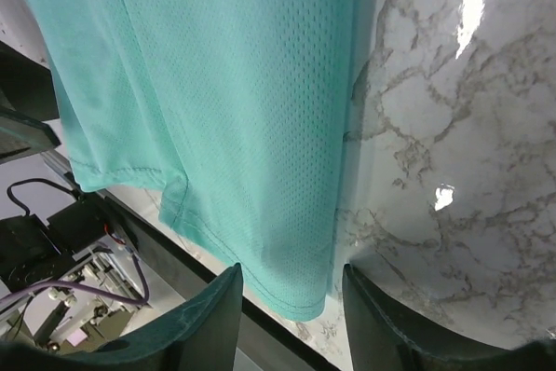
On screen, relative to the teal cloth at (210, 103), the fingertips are lower.
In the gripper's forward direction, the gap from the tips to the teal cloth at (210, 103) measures 3 centimeters.
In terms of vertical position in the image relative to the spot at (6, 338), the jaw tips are further up.
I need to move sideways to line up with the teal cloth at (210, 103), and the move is 3 centimeters to the left.
